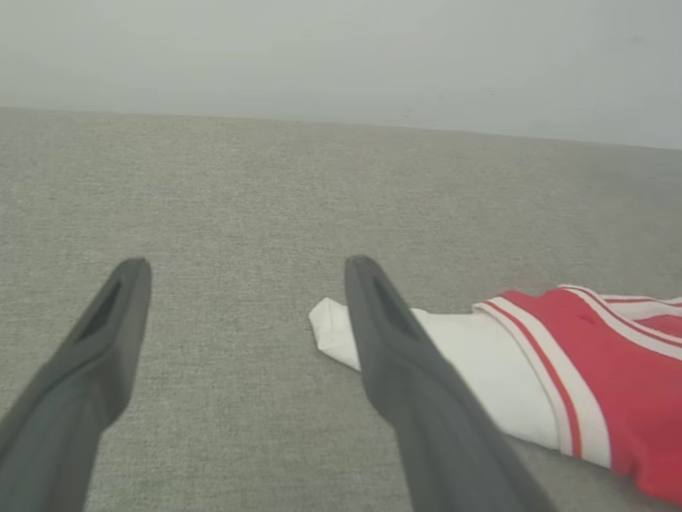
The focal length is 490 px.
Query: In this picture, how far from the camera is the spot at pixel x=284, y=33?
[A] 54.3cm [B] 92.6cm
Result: A
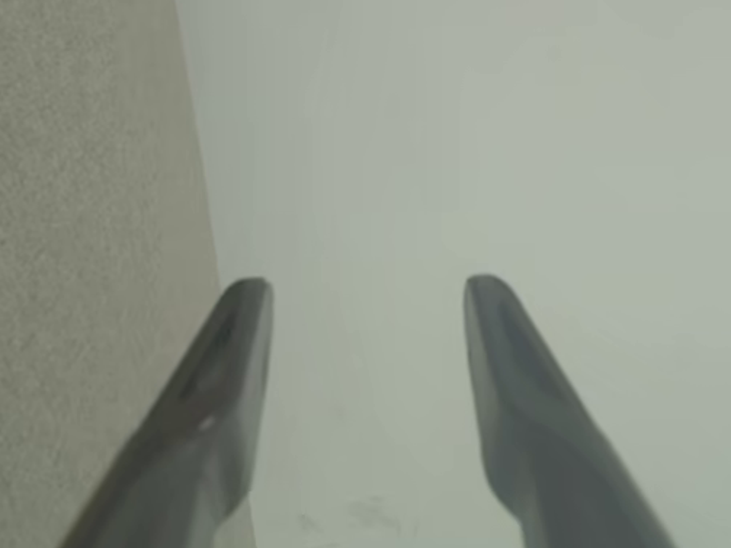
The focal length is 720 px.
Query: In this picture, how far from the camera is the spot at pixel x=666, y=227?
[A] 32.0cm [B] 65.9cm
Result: B
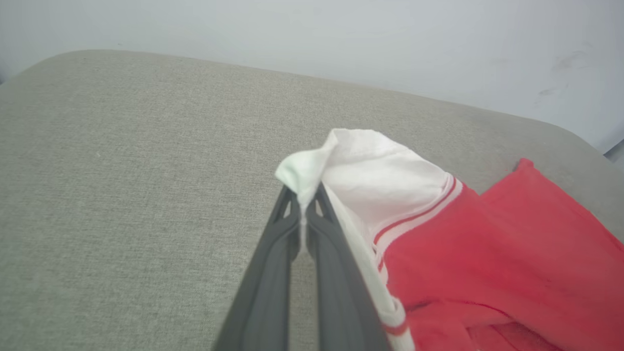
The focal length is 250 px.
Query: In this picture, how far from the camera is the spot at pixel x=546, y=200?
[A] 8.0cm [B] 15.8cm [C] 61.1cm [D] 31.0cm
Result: D
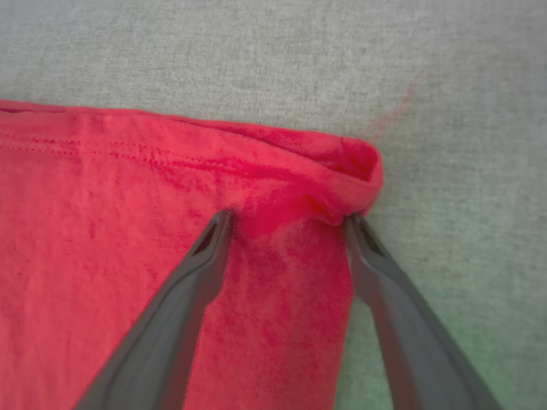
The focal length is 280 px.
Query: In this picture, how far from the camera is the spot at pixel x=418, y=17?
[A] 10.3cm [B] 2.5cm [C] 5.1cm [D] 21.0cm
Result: A
